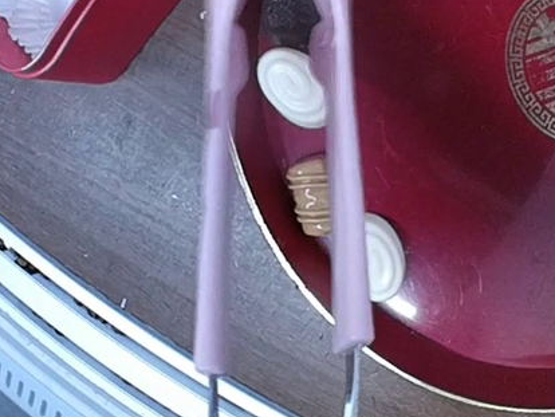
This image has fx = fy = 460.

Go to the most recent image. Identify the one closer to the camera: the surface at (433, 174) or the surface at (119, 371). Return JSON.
{"value": "surface at (433, 174)"}
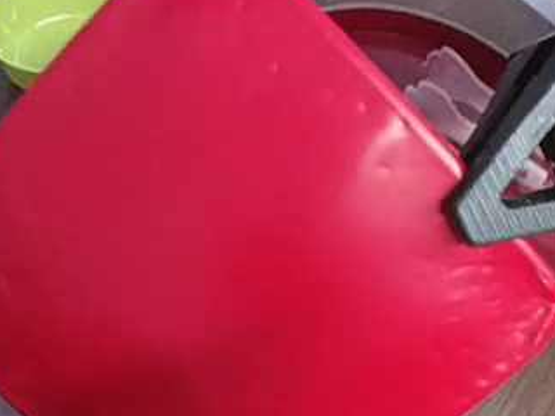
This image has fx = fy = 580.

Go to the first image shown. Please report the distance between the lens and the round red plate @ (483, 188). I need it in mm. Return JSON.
{"value_mm": 179}
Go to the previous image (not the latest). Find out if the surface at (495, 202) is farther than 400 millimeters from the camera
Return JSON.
{"value": false}
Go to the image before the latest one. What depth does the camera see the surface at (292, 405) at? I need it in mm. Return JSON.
{"value_mm": 224}
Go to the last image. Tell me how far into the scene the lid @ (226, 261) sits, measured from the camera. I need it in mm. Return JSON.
{"value_mm": 177}
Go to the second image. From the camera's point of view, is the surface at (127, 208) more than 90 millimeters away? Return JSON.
{"value": true}
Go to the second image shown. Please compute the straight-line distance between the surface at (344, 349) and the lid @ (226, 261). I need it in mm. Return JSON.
{"value_mm": 47}
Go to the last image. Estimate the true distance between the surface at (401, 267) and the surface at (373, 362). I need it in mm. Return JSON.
{"value_mm": 34}
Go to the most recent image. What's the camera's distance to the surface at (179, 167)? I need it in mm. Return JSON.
{"value_mm": 171}
